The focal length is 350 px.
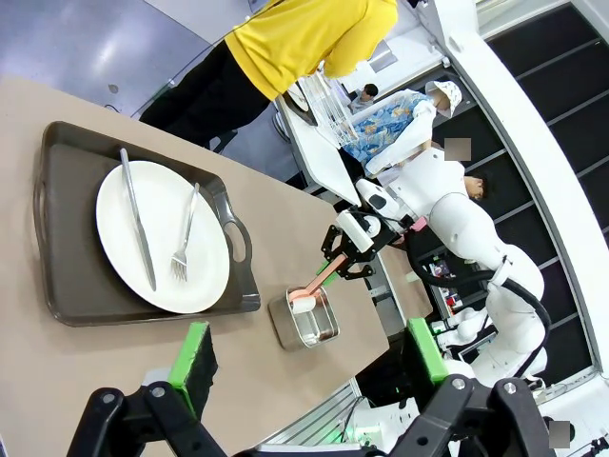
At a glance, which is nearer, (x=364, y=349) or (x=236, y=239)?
(x=236, y=239)

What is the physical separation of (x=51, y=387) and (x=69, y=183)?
26.7 centimetres

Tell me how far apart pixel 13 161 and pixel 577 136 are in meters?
5.341

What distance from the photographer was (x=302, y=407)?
608 mm

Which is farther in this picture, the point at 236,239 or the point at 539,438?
the point at 236,239

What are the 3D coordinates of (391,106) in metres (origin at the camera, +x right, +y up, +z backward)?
(0.600, 0.874, -2.204)

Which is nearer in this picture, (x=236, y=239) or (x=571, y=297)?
(x=236, y=239)

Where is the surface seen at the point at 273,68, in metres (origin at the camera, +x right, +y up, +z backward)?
(-0.107, 0.586, -1.124)

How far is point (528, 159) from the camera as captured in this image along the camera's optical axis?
12.842ft

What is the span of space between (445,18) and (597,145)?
2.765 m

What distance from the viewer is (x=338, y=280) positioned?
3.430ft

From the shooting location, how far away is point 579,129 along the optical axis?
3.492 metres

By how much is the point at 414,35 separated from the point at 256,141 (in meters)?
4.202

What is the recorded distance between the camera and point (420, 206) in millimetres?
600

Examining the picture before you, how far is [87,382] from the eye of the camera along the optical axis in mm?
305

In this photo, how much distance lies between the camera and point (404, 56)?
207.32 inches

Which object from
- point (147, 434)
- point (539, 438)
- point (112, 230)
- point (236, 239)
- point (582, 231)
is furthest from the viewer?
point (582, 231)

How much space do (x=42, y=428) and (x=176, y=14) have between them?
321.8 cm

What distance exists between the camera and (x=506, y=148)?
4255mm

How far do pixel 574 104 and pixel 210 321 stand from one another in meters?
5.337

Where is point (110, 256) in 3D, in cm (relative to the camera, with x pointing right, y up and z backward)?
(-24.3, -2.8, -38.9)

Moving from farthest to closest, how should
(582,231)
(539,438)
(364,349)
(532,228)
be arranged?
(532,228)
(582,231)
(364,349)
(539,438)

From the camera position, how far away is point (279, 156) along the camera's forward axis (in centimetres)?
324.9
